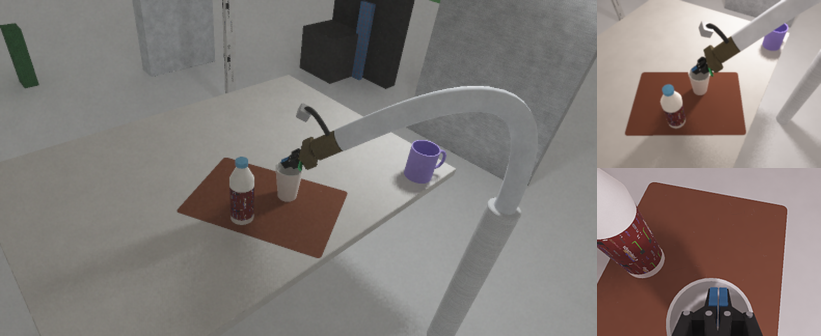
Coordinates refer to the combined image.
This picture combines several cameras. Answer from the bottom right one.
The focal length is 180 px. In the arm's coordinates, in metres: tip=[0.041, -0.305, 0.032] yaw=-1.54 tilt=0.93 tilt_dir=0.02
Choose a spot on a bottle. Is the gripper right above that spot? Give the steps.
Bottle: at (603, 210)
Going straight down, the gripper lands at: (717, 314)
Error right in the image ~ -0.097 m
Error up in the image ~ 0.064 m
Image right, in the arm's axes = (cos(yaw), sin(yaw)) = (cos(-1.54), sin(-1.54)) = (0.031, -1.000)
Image up, in the arm's axes = (-sin(yaw), cos(yaw)) = (1.000, 0.031)
Move = error right * image right + error up * image up = -0.097 * (0.031, -1.000) + 0.064 * (1.000, 0.031) = (0.061, 0.099) m
Goal = tip + move = (0.041, -0.305) + (0.061, 0.099) = (0.102, -0.206) m
Distance to move = sqrt(0.061**2 + 0.099**2) = 0.116 m
Lined up (within 0.02 m)? 0.116 >= 0.02, so no
